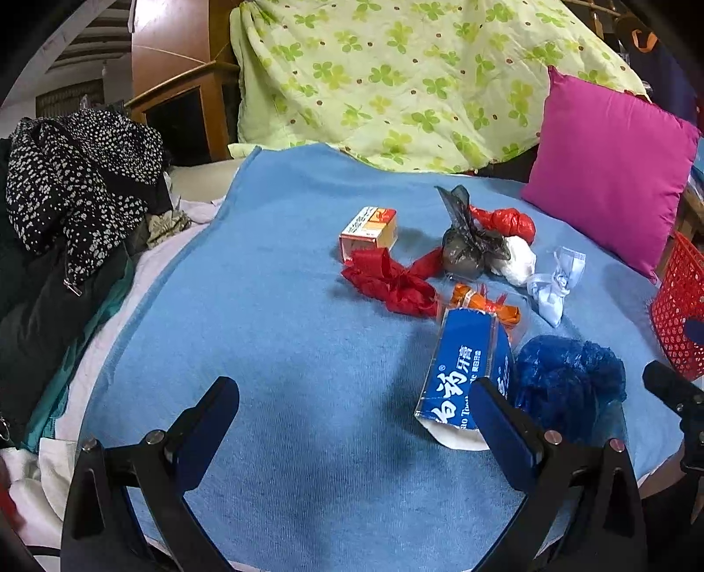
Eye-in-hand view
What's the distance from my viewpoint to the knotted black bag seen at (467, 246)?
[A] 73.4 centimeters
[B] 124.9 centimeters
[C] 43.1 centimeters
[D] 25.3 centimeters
D
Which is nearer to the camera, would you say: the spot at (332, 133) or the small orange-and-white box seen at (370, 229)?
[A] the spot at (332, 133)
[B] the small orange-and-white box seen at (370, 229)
B
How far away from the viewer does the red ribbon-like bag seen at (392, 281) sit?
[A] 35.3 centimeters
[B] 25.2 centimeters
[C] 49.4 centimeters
B
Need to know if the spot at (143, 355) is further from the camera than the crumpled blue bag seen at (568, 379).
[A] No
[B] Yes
B
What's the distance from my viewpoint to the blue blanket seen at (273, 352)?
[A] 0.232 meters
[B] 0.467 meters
A
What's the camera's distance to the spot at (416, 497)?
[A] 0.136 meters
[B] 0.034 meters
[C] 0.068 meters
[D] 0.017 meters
A
